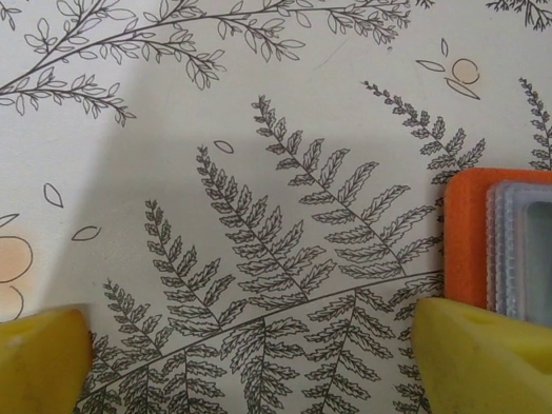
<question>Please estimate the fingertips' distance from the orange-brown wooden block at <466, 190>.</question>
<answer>2.4 in</answer>
